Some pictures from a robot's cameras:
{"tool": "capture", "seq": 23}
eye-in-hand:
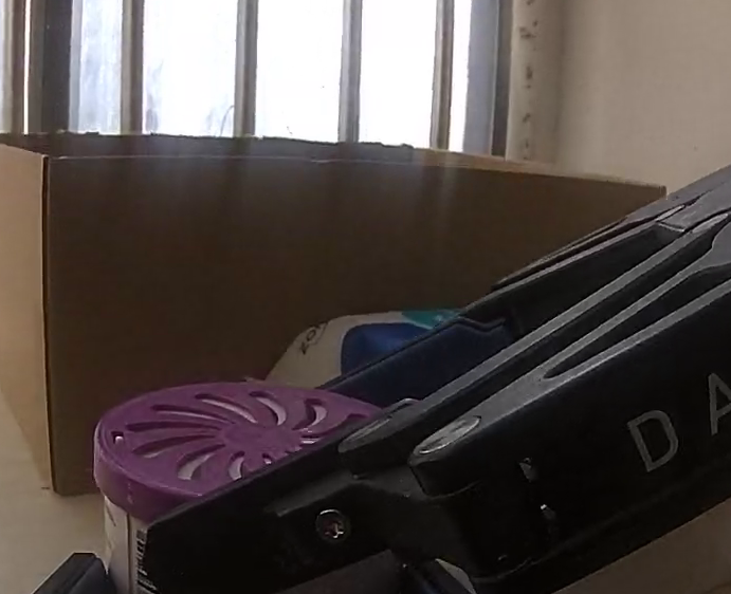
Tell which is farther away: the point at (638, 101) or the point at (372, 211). The farther one is the point at (638, 101).
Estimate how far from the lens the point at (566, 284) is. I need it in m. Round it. Its depth is about 0.17 meters.
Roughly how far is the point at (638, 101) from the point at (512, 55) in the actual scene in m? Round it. 0.16 meters or so.
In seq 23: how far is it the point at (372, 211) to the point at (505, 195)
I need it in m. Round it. Roughly 0.06 meters.
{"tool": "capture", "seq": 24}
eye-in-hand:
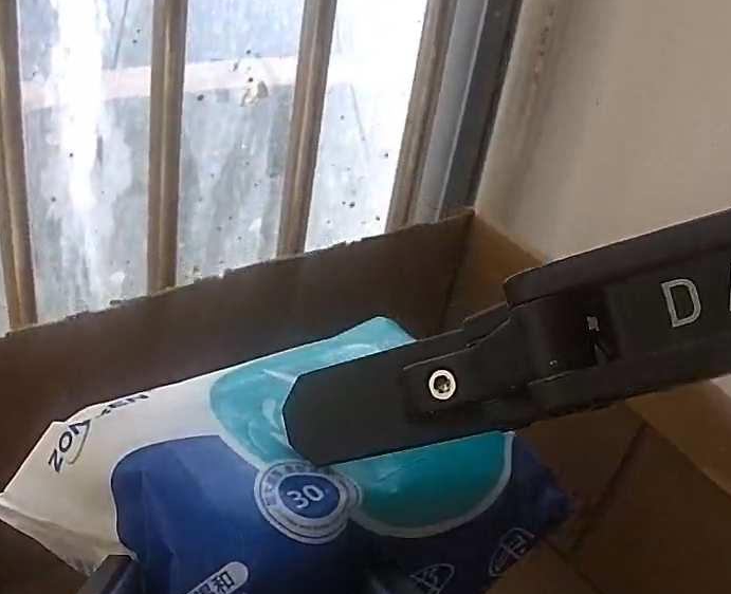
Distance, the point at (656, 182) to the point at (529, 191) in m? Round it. About 0.17 meters.
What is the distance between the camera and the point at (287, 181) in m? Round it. That's 0.70 meters.
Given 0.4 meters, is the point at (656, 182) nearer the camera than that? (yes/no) No.
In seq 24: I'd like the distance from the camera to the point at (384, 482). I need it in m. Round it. Roughly 0.14 meters from the viewpoint.
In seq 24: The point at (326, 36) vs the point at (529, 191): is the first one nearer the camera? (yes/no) Yes.
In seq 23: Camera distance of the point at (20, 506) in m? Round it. Depth: 0.23 meters.
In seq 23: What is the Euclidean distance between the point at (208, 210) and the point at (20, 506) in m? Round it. It comes to 0.11 meters.
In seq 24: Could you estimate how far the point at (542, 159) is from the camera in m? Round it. 0.86 meters from the camera.
